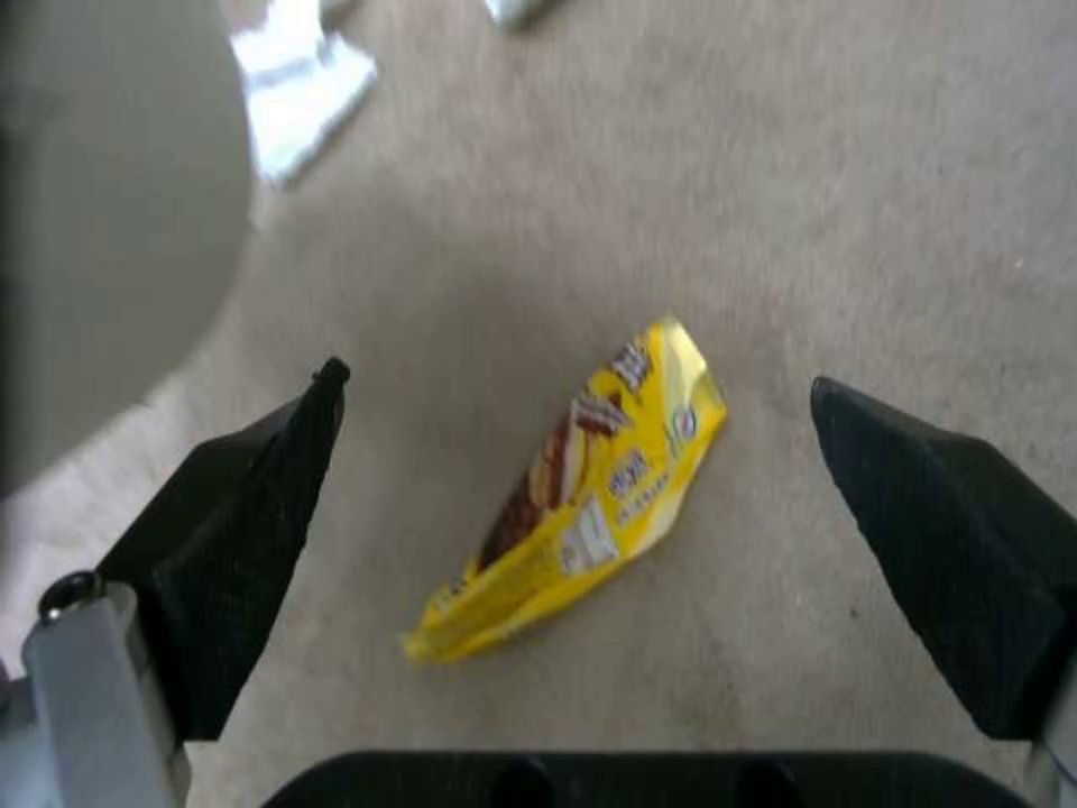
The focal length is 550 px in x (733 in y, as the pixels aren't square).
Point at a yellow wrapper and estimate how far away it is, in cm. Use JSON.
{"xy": [583, 495], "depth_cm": 27.3}
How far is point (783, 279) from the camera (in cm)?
29.9
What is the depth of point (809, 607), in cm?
24.9
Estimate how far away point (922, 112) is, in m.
0.31
